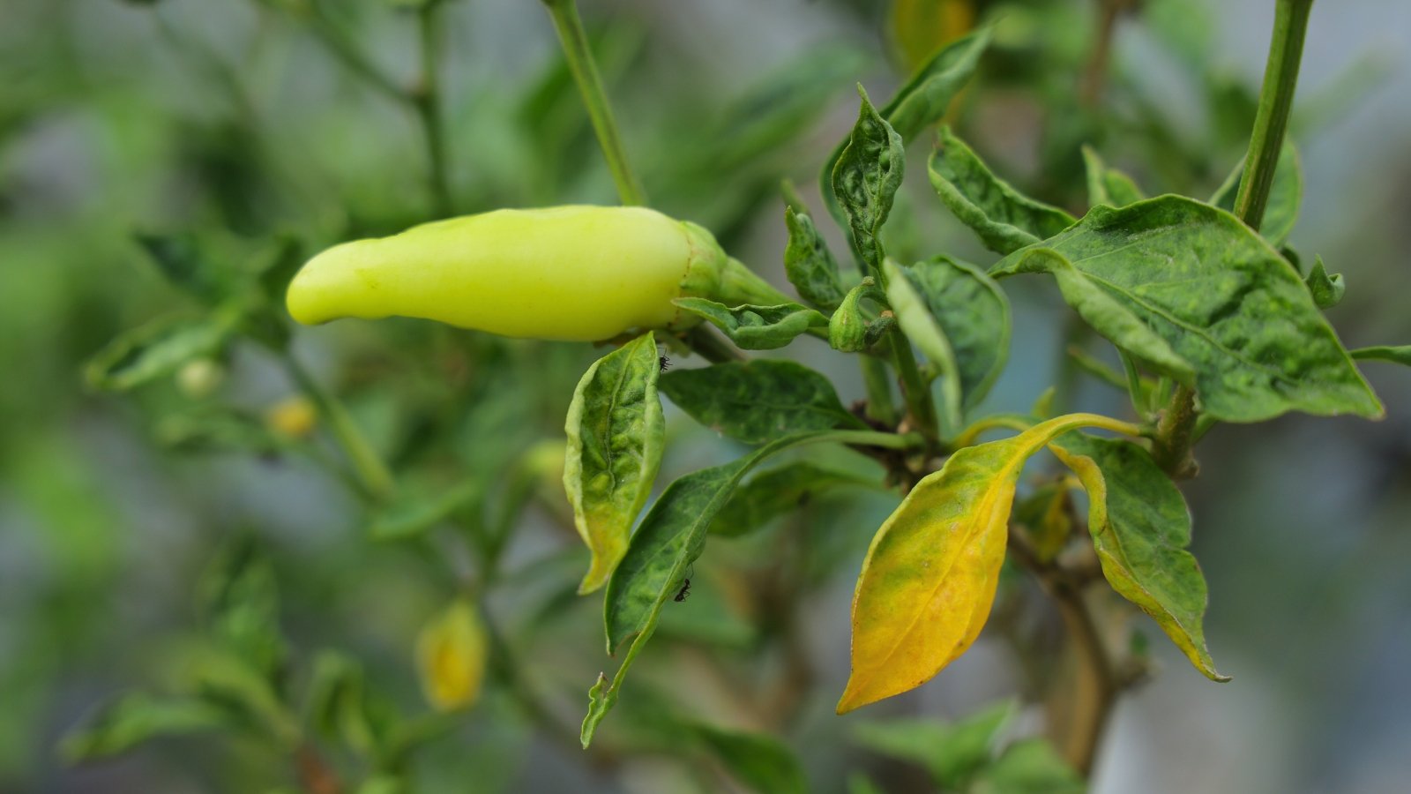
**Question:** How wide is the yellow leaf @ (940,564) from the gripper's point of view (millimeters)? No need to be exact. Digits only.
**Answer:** 13

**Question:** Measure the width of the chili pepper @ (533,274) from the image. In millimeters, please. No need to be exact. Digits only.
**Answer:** 13

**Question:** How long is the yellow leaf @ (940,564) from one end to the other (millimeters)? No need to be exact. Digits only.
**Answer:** 37

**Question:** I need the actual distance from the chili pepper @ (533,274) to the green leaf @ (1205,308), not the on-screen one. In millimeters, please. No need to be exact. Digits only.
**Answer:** 66

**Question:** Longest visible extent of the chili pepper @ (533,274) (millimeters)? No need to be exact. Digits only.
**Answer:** 51

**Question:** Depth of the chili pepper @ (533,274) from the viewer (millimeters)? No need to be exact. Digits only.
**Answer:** 185

